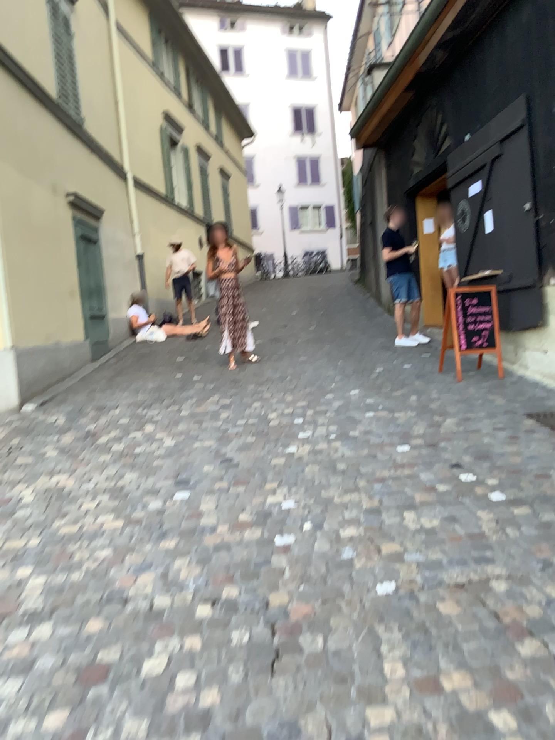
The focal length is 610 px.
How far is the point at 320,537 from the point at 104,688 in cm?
129

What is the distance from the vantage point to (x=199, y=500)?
11.9ft

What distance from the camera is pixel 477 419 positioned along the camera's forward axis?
15.9 ft

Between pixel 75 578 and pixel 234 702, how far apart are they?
1175mm

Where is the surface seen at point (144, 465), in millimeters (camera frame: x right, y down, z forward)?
(-920, 723, 4289)

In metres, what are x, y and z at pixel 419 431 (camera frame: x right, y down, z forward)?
(1.09, 0.52, 4.67)

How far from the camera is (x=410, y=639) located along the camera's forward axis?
2221 millimetres

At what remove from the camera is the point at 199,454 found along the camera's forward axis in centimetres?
447

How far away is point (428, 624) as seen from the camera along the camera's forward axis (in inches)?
90.4

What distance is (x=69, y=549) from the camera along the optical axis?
10.2 feet

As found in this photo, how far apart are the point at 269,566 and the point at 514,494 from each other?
1.50 meters

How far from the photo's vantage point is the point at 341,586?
2.60 m

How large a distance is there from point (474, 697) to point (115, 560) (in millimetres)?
1745

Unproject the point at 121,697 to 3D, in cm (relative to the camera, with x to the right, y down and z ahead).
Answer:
(-51, 110, 203)

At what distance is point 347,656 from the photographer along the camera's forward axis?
2.15m

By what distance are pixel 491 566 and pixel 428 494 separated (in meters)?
0.84

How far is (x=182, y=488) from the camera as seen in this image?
382 cm
